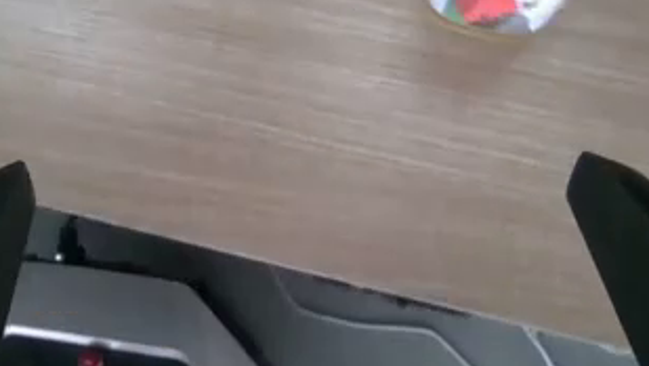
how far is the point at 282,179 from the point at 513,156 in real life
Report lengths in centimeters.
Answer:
10.4 centimetres
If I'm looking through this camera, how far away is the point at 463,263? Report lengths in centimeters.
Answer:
31.6 centimetres
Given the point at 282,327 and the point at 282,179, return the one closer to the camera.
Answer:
The point at 282,179
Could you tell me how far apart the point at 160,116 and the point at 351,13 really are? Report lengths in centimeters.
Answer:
10.3 centimetres
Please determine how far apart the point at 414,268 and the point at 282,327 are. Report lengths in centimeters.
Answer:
73.3 centimetres
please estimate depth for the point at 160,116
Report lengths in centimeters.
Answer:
32.7 centimetres
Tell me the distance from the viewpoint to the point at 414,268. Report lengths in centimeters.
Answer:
31.6 centimetres
